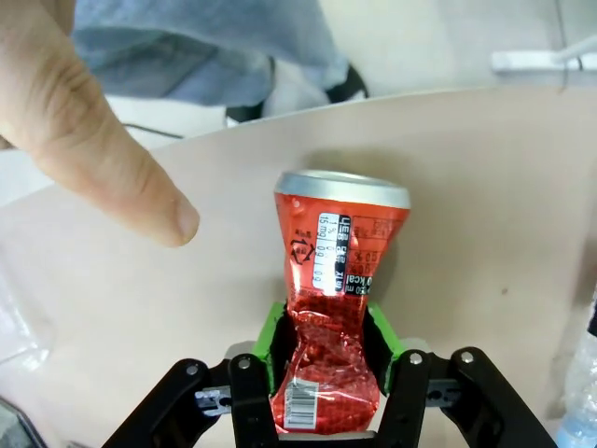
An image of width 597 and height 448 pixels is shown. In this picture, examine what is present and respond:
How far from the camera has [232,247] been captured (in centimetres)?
16.6

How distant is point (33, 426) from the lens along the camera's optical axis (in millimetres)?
303

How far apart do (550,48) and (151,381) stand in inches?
45.74

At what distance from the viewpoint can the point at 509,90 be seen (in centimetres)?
12.0

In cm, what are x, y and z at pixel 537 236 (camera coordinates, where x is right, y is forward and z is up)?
(11.2, 13.1, -0.2)

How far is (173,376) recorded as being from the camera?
0.096 m

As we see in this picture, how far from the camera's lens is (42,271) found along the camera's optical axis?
0.690 ft

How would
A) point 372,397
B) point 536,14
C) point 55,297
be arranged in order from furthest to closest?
point 536,14, point 55,297, point 372,397

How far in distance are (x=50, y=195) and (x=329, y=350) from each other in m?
0.205

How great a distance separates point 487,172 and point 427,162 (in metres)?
0.028

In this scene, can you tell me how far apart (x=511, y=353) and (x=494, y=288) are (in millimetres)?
41

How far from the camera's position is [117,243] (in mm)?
184

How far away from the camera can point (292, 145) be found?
148mm

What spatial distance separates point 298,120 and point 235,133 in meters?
0.031

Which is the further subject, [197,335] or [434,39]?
[434,39]

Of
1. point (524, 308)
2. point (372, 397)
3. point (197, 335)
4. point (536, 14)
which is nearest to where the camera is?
point (372, 397)

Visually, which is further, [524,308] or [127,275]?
[127,275]

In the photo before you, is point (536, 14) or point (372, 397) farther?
point (536, 14)

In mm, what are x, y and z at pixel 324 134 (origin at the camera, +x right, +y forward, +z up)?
(12, 144, 43)

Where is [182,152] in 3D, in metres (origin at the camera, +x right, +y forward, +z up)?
(-0.057, 0.161, 0.040)

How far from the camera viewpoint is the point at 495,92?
0.122 m

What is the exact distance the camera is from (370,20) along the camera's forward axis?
0.790 meters

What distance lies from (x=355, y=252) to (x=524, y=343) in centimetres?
11.4
